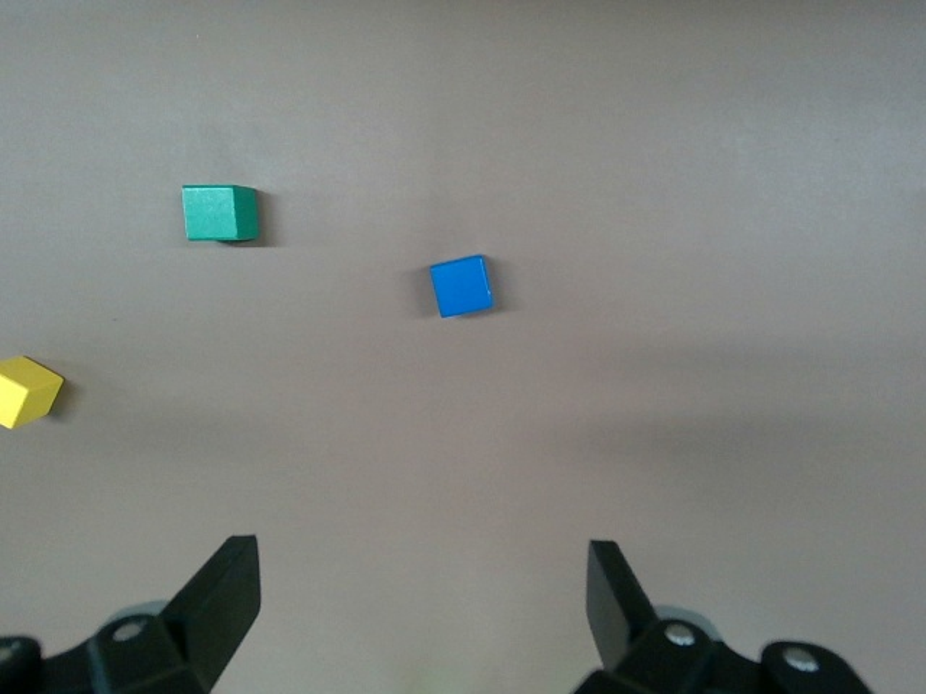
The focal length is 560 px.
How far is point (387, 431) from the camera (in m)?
0.598
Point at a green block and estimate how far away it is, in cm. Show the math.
Pixel: (220, 214)
Edges: (184, 213), (258, 213)
Size in the image = 258 - 184 = 74 px
Physical size ≈ 6.5 cm
Distance = focal length · physical size / size in the image = 560 · 6.5 / 74 = 49.2 cm
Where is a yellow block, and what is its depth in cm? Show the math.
Pixel: (25, 391)
Edges: (32, 360), (32, 421)
Size in the image = 421 - 360 = 61 px
Physical size ≈ 6.4 cm
Distance = focal length · physical size / size in the image = 560 · 6.4 / 61 = 58.8 cm
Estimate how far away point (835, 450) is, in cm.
59.0
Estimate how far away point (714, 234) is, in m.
0.548
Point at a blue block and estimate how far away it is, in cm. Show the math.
Pixel: (460, 284)
Edges: (433, 293), (491, 281)
Size in the image = √((491 - 433)² + (293 - 281)²) = 59 px
Physical size ≈ 5.5 cm
Distance = focal length · physical size / size in the image = 560 · 5.5 / 59 = 52.2 cm
